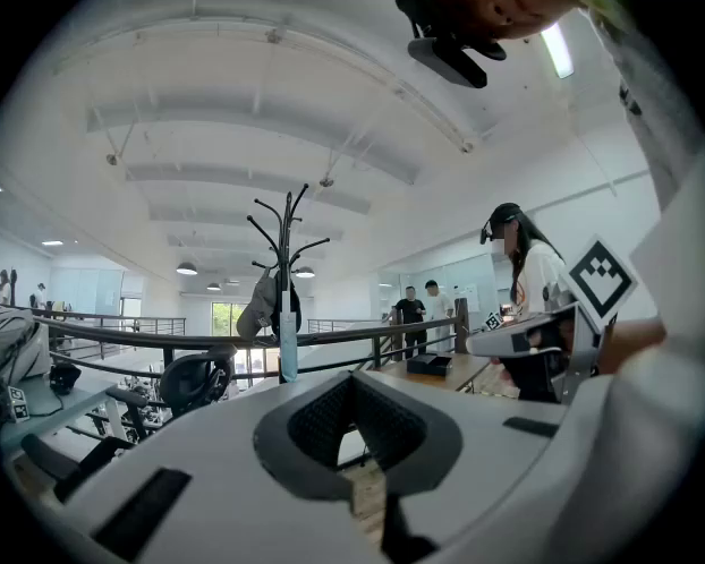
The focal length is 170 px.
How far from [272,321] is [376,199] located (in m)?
3.93

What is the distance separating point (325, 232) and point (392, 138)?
3.21 meters

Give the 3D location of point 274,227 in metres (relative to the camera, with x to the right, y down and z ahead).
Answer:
(-2.110, -1.506, 4.303)

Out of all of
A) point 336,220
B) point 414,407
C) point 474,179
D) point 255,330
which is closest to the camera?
point 414,407

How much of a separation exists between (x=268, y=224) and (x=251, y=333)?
4387 millimetres

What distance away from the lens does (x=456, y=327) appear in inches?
86.17

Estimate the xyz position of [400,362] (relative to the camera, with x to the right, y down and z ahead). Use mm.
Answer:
(402, 675, 1318)

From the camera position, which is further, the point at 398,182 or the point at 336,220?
the point at 336,220

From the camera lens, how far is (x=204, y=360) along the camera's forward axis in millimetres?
334

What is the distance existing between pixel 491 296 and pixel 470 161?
3050 mm

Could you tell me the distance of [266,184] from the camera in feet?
9.78

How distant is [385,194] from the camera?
11.756 feet

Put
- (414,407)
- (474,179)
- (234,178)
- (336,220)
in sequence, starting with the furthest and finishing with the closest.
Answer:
(336,220) > (234,178) > (474,179) > (414,407)

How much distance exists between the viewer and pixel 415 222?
3058 millimetres

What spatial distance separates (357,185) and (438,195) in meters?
1.59

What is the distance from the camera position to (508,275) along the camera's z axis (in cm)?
339.0

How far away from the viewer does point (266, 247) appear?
4.91 metres

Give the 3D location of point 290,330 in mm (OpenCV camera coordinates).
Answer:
(-231, 181, 604)

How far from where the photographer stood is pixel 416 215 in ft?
9.99

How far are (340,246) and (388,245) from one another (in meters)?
1.83

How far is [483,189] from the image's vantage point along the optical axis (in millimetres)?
2036

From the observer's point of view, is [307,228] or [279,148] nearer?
[279,148]

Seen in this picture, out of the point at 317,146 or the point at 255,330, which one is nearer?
the point at 255,330
